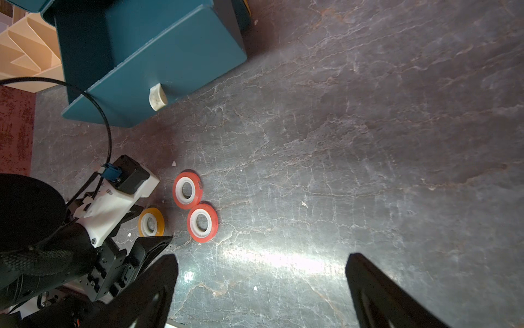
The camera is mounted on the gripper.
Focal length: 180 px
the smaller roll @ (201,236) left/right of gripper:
left
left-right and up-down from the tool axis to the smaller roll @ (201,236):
left: 9 cm, down: 13 cm
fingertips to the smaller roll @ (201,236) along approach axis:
14 cm
